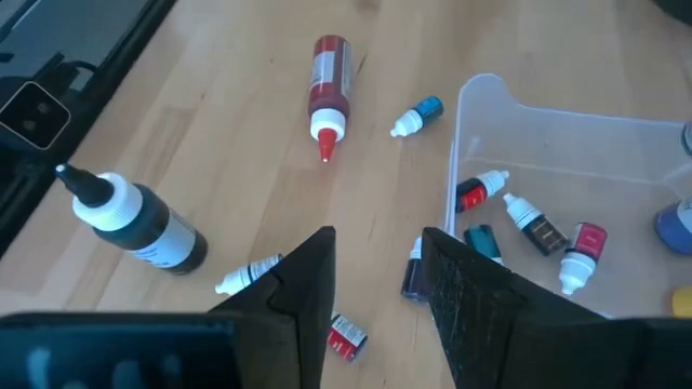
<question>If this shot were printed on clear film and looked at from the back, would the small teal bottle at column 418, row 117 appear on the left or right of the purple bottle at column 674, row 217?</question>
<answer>right</answer>
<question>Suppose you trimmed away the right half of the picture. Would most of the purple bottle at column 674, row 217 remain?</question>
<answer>no</answer>
